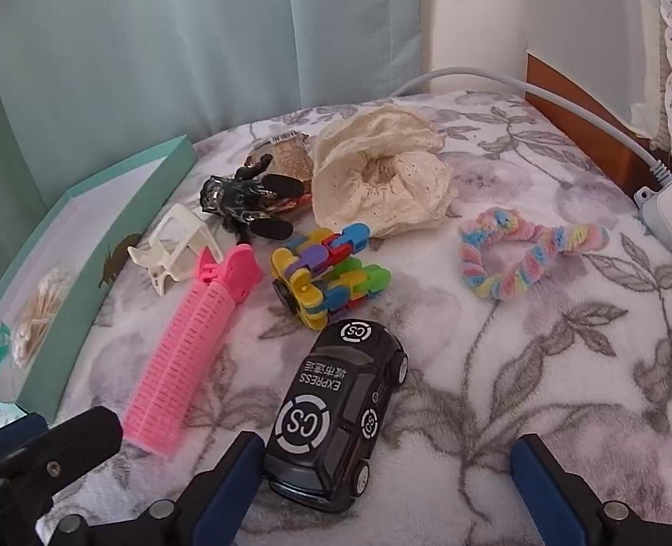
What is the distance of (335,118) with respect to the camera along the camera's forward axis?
33.0cm

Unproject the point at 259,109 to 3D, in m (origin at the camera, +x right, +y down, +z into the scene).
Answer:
(-0.087, -0.181, 0.359)

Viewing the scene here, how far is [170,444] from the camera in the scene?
127 mm

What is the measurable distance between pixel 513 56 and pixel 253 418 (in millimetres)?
421

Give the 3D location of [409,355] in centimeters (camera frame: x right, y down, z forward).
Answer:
(2.9, 3.2, 13.6)

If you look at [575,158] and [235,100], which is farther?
[235,100]

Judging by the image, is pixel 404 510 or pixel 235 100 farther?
pixel 235 100

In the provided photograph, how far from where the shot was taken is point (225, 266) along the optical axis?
166 mm

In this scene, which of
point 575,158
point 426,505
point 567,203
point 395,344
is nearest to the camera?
point 426,505

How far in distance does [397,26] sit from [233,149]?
0.204 m

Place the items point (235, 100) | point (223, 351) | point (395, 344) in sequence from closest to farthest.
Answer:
point (395, 344), point (223, 351), point (235, 100)

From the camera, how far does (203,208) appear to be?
0.242 metres

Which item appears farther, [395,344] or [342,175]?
[342,175]

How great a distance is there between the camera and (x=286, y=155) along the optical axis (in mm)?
239

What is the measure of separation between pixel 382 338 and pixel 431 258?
0.063 meters

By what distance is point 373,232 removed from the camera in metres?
0.174

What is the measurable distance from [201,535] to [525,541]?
94 millimetres

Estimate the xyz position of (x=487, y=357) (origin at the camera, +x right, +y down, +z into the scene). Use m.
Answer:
(0.058, 0.032, 0.127)

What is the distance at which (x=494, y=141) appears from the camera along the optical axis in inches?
9.69

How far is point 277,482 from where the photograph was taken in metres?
0.097

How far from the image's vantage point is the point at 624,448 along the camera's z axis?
85 mm

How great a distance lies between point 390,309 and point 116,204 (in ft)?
1.098

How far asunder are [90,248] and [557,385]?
0.373m
